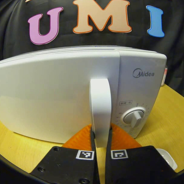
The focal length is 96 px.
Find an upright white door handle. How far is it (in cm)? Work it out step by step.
Pixel: (100, 106)
Opposite edges: (91, 113), (111, 112)
Apparent size = sqrt((111 - 91)**2 + (113 - 112)**2) = 20 px
True size ~ 2.0 cm
Distance = focal length * true size / apparent size = 96 * 2.0 / 20 = 9.6 cm
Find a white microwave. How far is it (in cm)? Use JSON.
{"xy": [51, 94], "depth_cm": 11.0}
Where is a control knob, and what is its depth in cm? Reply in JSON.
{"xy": [134, 117], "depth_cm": 13.5}
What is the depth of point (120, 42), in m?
0.508
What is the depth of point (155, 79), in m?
0.117
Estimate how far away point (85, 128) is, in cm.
11.8
